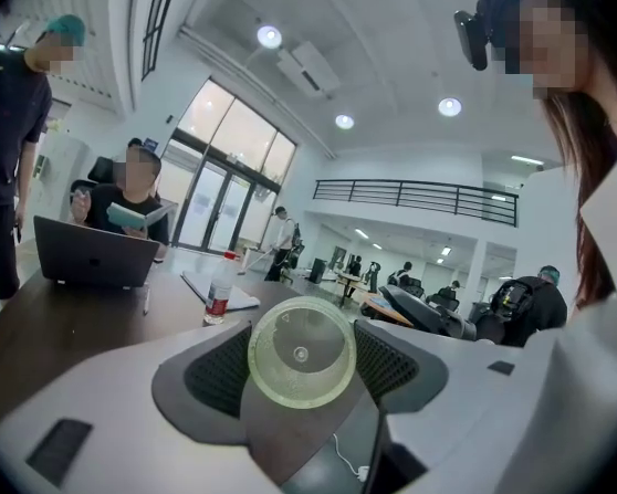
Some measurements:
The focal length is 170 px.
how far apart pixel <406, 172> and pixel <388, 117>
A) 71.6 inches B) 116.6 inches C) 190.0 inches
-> A
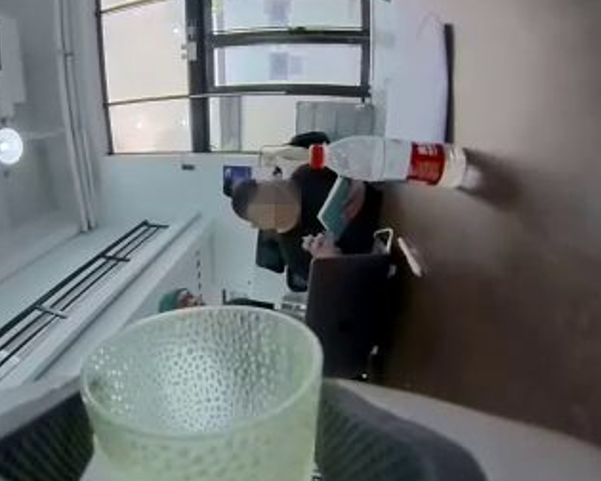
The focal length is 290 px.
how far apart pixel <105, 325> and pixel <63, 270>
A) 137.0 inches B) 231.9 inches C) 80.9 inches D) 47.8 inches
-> C
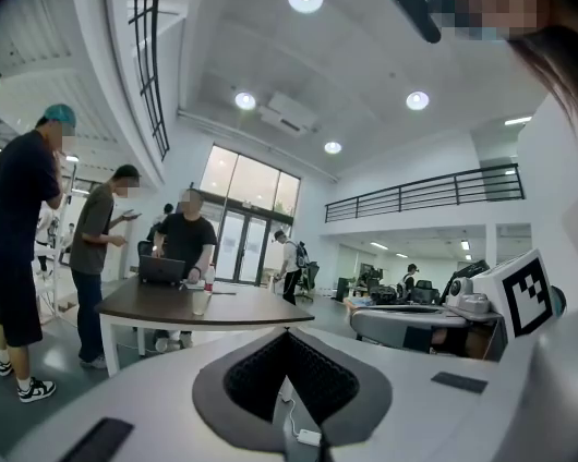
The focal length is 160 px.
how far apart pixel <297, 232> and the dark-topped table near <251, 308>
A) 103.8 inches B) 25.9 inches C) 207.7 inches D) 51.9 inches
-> C
